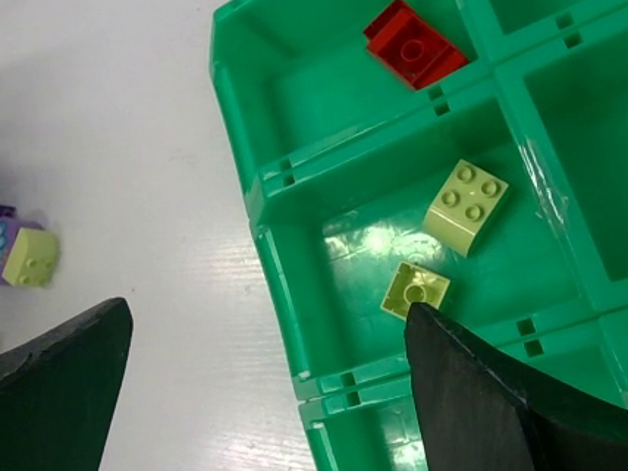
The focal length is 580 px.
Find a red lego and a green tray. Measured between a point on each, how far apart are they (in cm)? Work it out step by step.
Red lego: at (407, 43), depth ≈ 33.2 cm
Green tray: at (589, 9), depth ≈ 24.9 cm
Offset in the image plane ≈ 6.4 cm
Depth offset = 33.2 - 24.9 = 8.3 cm
Distance = √(offset in the image plane² + depth offset²) = √(6.4² + 8.3²) = 10.5 cm
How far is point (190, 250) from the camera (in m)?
0.44
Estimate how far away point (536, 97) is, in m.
0.28
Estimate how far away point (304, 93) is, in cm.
40.4
